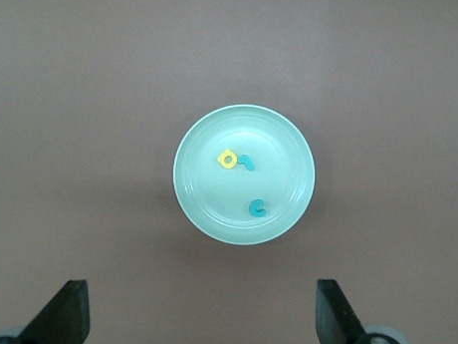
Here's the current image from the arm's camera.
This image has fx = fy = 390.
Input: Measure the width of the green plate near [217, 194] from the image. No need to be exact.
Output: Around 196 millimeters, I'd say.
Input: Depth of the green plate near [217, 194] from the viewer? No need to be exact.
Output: About 560 millimeters from the camera.
